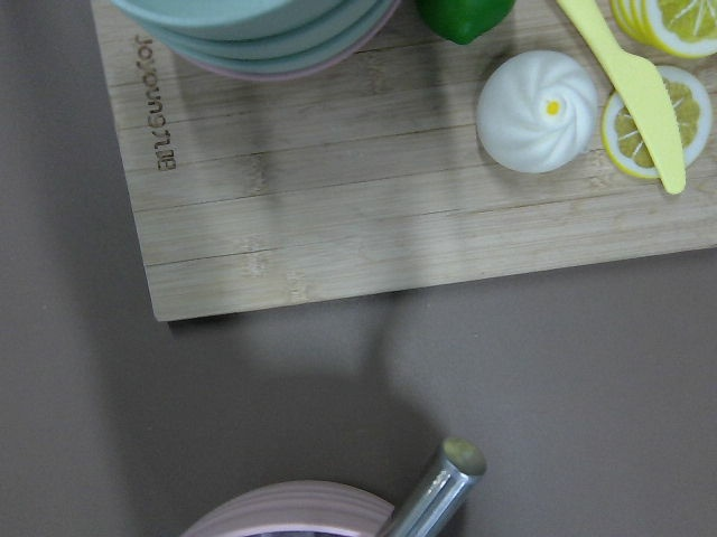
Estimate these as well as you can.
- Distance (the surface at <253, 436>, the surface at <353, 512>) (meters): 0.099
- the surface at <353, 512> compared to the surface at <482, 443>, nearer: surface at <353, 512>
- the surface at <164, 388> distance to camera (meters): 0.320
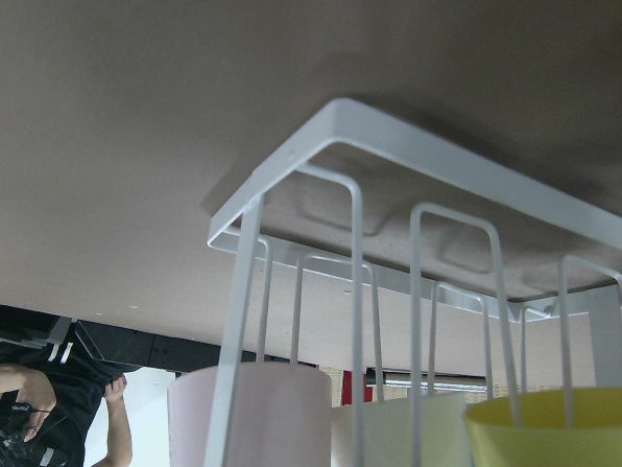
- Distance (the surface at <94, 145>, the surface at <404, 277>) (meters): 0.189
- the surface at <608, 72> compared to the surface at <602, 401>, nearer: surface at <608, 72>
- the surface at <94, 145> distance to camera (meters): 0.192
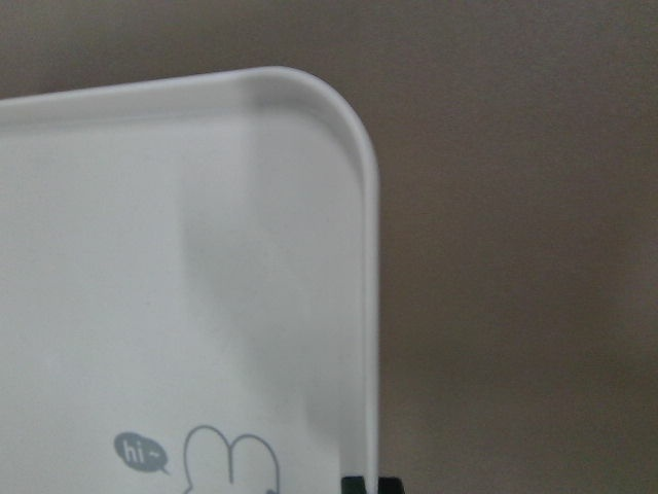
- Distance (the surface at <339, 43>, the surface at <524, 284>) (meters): 0.137
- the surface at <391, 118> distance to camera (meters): 0.216
